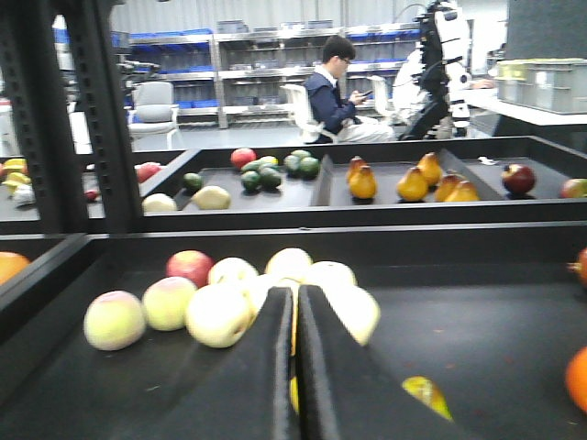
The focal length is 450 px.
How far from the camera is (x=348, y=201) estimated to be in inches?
47.23

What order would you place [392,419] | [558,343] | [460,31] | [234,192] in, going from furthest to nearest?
[460,31]
[234,192]
[558,343]
[392,419]

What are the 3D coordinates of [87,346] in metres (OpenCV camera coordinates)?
(-0.283, 0.196, 0.640)

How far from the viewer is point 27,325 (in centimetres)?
63.4

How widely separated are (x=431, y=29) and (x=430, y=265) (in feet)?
5.90

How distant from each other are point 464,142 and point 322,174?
22.60 inches

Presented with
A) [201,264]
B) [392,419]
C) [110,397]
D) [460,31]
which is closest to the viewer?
[392,419]

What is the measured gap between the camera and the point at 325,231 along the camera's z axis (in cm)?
82.0

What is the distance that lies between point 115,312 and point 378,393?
60.7 centimetres

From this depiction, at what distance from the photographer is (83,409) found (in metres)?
0.52

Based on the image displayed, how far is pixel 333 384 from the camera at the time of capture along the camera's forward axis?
0.238 feet

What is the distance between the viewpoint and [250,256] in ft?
2.76

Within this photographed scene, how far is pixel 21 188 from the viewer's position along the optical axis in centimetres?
131.1

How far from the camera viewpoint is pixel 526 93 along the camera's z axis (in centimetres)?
228.1

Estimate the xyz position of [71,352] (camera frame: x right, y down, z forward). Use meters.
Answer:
(-0.301, 0.200, 0.630)

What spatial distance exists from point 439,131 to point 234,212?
6.336 feet

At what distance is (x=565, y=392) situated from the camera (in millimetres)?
506

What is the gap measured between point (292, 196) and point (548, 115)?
1.43 metres

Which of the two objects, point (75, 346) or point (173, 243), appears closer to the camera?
point (75, 346)

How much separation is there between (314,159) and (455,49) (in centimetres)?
118.4

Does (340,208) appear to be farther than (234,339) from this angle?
Yes

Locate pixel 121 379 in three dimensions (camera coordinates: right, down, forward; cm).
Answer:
(-21.0, 21.5, 57.0)
